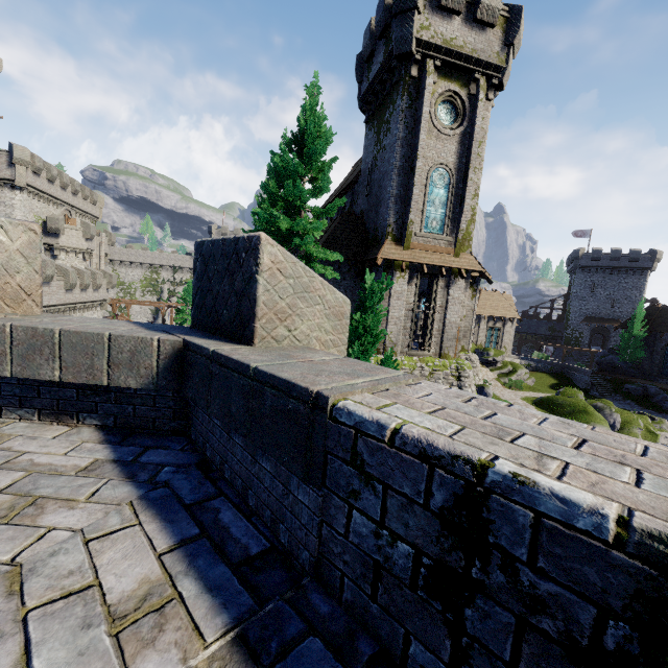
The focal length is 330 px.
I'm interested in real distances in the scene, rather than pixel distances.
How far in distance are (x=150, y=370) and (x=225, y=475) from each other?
48.1 inches

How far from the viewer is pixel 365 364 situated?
8.61 feet

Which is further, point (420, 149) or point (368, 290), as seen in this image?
point (420, 149)

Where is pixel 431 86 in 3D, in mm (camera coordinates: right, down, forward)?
(5282, -13417, 18078)

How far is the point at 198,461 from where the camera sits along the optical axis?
2.99m

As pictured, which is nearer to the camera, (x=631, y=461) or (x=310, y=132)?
(x=631, y=461)

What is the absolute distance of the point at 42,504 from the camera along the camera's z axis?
224 cm

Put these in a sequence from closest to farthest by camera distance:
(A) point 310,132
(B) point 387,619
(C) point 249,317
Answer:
(B) point 387,619 → (C) point 249,317 → (A) point 310,132

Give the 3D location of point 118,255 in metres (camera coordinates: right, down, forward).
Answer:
(-44.49, -16.26, 68.94)

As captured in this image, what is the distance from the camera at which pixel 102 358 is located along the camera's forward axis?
3078mm

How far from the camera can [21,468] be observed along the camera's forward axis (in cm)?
264

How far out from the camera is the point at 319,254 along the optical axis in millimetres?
15758

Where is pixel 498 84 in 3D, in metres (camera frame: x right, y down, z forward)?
(9.54, -14.50, 19.38)

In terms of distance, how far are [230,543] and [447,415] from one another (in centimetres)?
156

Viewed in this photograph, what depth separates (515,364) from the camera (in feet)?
126

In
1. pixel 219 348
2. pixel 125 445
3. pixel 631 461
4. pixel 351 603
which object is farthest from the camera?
pixel 125 445

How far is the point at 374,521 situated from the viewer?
5.07 feet

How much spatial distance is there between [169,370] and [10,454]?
4.53 feet

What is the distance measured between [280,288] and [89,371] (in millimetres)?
1936

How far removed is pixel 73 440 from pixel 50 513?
1.10m

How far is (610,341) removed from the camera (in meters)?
57.5

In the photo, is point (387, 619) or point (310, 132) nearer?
point (387, 619)

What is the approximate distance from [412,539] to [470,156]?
22.4 meters
